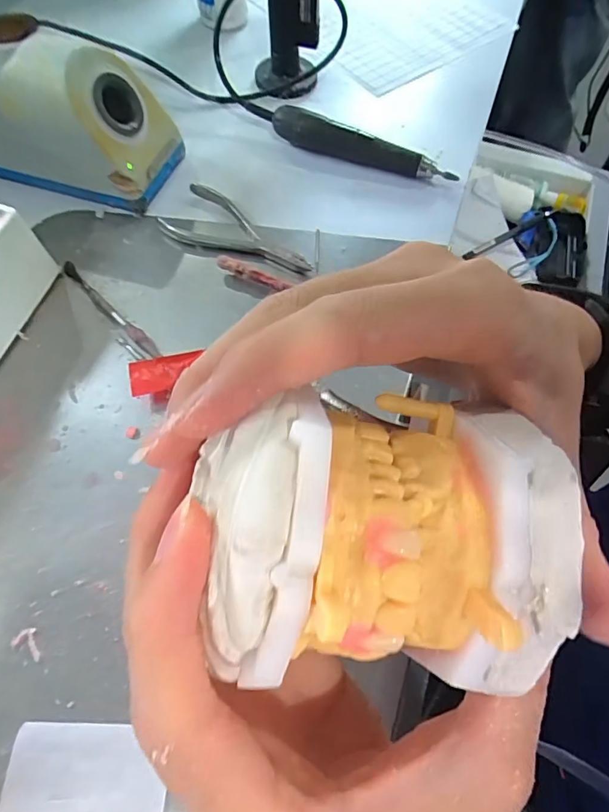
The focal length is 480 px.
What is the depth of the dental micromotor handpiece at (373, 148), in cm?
41.9
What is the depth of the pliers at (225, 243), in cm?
38.4
